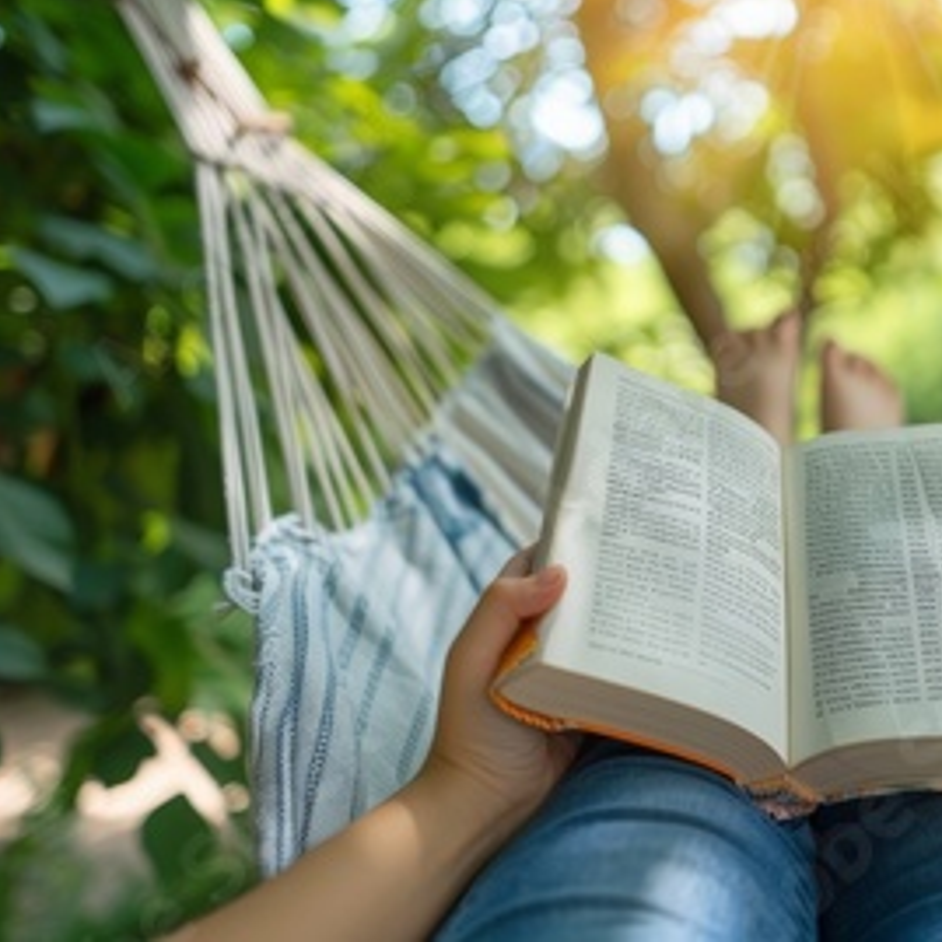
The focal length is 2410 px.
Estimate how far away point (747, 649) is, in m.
0.994
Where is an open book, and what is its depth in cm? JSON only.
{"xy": [803, 597], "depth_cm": 105.1}
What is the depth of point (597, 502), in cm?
102.2
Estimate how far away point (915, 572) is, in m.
1.049
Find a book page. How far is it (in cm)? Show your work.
Position in the image: (674, 551)
Edges: (628, 369), (775, 751)
Apparent size = sqrt((775 - 628)^2 + (751 - 369)^2) = 409 px
True size: about 17.3 cm
Distance = focal length * true size / apparent size = 2410 * 17.3 / 409 = 101.9 cm
